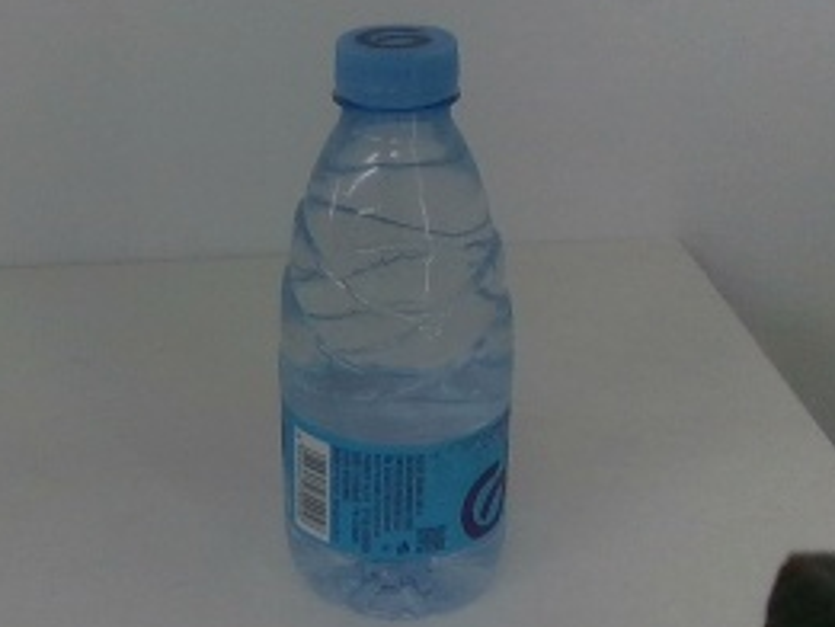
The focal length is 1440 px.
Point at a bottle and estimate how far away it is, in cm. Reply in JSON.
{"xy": [391, 369], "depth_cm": 39.1}
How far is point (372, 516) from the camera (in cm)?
40.6
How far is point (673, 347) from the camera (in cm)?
56.9
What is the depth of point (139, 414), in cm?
53.9
